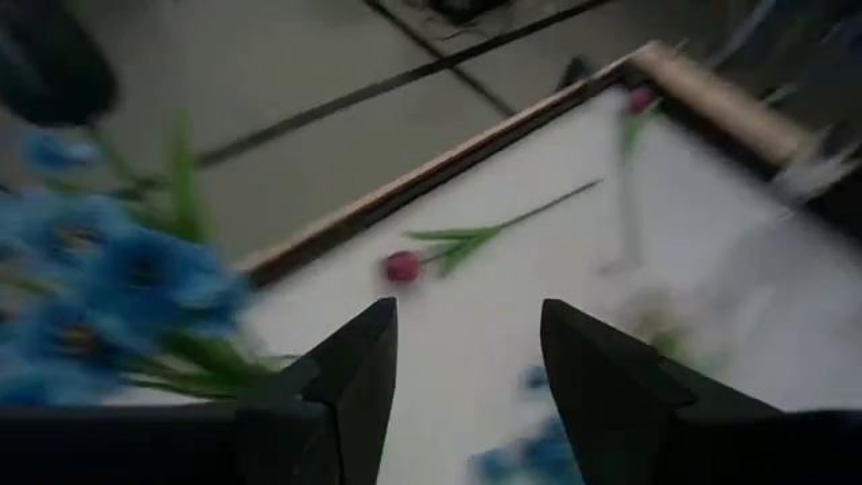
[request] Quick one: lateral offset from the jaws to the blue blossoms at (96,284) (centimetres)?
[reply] left by 10.5 cm
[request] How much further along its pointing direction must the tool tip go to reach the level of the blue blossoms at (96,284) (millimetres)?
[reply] 14 mm
